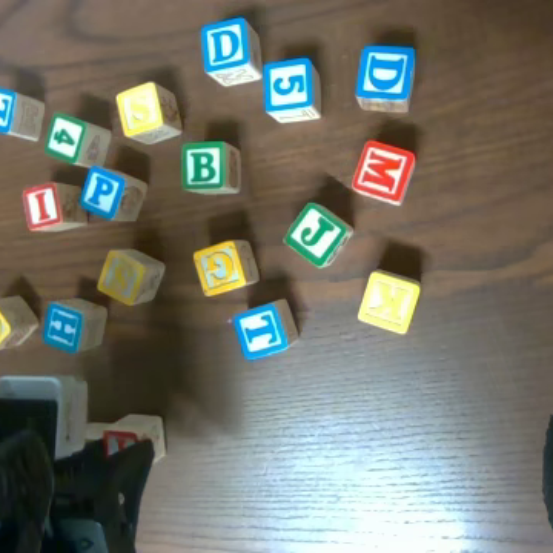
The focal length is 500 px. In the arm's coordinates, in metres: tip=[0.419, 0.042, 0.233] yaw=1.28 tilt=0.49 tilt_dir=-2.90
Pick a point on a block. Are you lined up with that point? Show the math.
Block: pixel (390, 297)
Going straight down, the gripper lands at: (380, 330)
Gap right in the image ≈ 0.006 m
Gap up in the image ≈ 0.019 m
Image right, in the arm's axes = (cos(yaw), sin(yaw)) = (cos(1.28), sin(1.28)) = (0.287, 0.958)
Image up, in the arm's axes = (-sin(yaw), cos(yaw)) = (-0.958, 0.287)
Move = gap right × image right + gap up × image up = 0.006 × (0.287, 0.958) + 0.019 × (-0.958, 0.287) = (-0.016, 0.011) m
New position = tip + move = (0.419, 0.042) + (-0.016, 0.011) = (0.403, 0.053) m
Distance to move = √((-0.016)² + 0.011²) = 0.019 m
Lined up (within 0.02 m)? 0.019 < 0.02, so yes
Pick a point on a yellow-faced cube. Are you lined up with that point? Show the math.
Yellow-faced cube: pixel (223, 261)
Going straight down, the gripper lands at: (380, 330)
Gap right in the image ≈ -0.100 m
Gap up in the image ≈ 0.040 m
Image right, in the arm's axes = (cos(yaw), sin(yaw)) = (cos(1.28), sin(1.28)) = (0.287, 0.958)
Image up, in the arm's axes = (-sin(yaw), cos(yaw)) = (-0.958, 0.287)
Move = gap right × image right + gap up × image up = -0.100 × (0.287, 0.958) + 0.040 × (-0.958, 0.287) = (-0.067, -0.084) m
New position = tip + move = (0.419, 0.042) + (-0.067, -0.084) = (0.352, -0.042) m
Distance to move = √((-0.067)² + (-0.084)²) = 0.107 m
Lined up (within 0.02 m)? 0.107 ≥ 0.02, so no
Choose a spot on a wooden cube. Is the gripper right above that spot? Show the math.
Wooden cube: pixel (131, 275)
Going straight down, the gripper lands at: (380, 330)
Gap right in the image ≈ -0.168 m
Gap up in the image ≈ 0.030 m
Image right, in the arm's axes = (cos(yaw), sin(yaw)) = (cos(1.28), sin(1.28)) = (0.287, 0.958)
Image up, in the arm's axes = (-sin(yaw), cos(yaw)) = (-0.958, 0.287)
Move = gap right × image right + gap up × image up = -0.168 × (0.287, 0.958) + 0.030 × (-0.958, 0.287) = (-0.077, -0.152) m
New position = tip + move = (0.419, 0.042) + (-0.077, -0.152) = (0.342, -0.110) m
Distance to move = √((-0.077)² + (-0.152)²) = 0.170 m
Lined up (within 0.02 m)? 0.170 ≥ 0.02, so no
